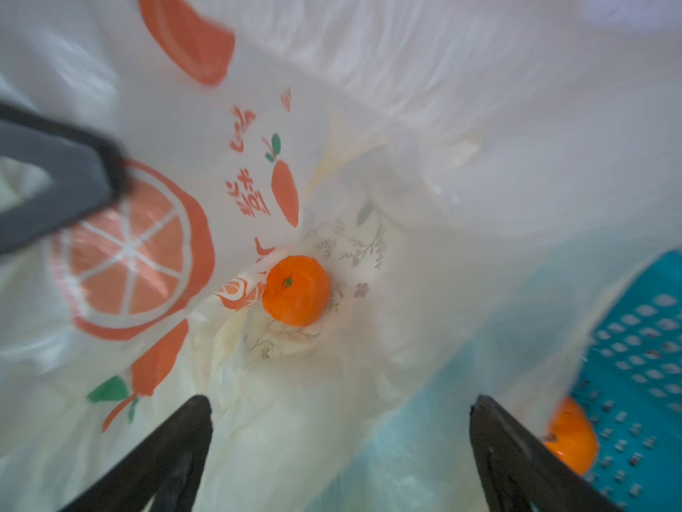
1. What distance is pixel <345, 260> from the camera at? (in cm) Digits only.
32.9
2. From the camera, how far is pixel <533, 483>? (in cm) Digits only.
6.7
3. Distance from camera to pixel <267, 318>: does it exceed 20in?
Nope.
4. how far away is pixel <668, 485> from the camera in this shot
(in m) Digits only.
0.191
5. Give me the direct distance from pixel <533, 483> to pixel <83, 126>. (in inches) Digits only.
5.5
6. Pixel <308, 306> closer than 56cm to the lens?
Yep.
